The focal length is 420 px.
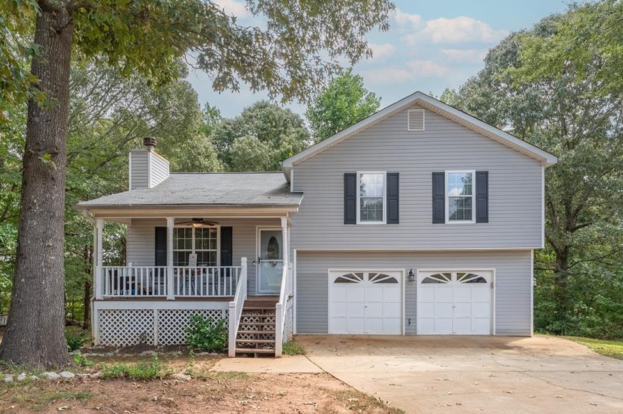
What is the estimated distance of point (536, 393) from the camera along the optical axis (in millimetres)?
6470

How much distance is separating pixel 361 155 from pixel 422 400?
7.54 metres

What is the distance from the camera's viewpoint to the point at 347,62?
917cm

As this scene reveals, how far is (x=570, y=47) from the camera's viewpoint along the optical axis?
37.7ft

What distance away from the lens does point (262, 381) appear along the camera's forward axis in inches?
267

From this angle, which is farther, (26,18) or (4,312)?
(4,312)

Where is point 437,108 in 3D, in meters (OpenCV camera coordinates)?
(3.60, -2.82, 12.06)

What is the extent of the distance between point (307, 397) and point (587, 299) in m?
14.4

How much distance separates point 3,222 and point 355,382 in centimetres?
1422

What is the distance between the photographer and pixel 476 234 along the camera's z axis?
11.9 meters

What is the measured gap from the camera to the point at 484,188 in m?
11.9

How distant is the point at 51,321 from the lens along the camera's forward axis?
6.86m

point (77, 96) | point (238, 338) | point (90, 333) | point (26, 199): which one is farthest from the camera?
point (77, 96)

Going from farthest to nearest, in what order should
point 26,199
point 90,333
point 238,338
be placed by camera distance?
1. point 90,333
2. point 238,338
3. point 26,199

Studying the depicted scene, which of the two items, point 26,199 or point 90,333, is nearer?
point 26,199

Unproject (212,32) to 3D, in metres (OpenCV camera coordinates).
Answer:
(-1.92, -3.37, 8.09)

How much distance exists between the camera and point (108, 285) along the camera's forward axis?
10.4m

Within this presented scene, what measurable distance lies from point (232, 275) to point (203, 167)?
11.9 meters

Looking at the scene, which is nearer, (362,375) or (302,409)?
(302,409)

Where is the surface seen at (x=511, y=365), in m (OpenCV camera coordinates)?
(4.05, 3.21, 8.51)

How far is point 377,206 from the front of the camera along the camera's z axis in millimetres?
12167

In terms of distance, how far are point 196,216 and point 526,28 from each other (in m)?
18.6

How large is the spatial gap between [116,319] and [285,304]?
4.14 metres
